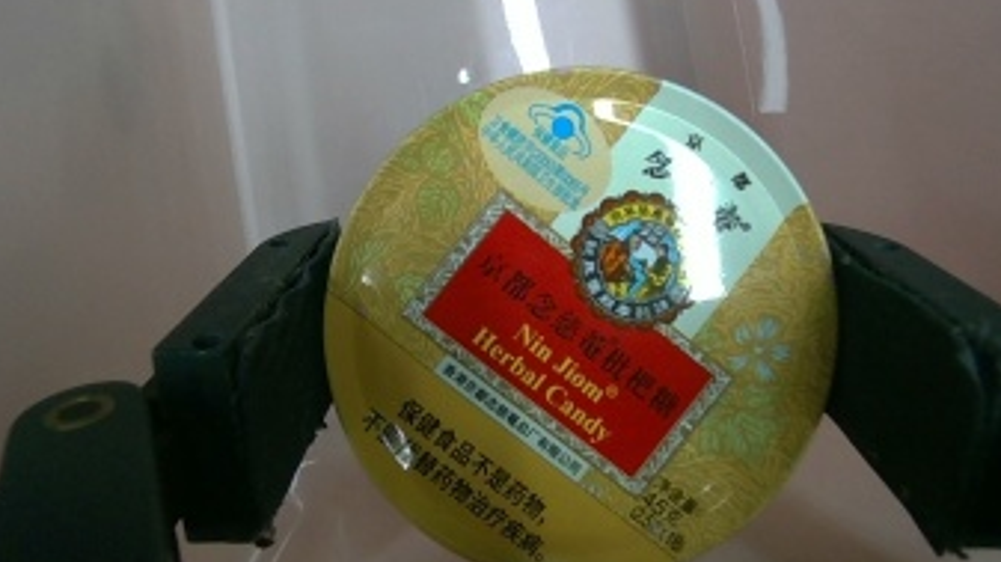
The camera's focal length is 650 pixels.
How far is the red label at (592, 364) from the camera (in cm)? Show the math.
True size ≈ 3.3 cm
Edges: (464, 261), (670, 427)
Size in pixels = √((670 − 464)² + (427 − 261)²) = 265 px
Depth = focal length × true size ÷ size in pixels = 650 × 3.3 ÷ 265 = 8.1 cm
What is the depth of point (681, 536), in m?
0.083
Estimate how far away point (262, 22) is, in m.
0.186
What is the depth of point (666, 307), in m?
0.081
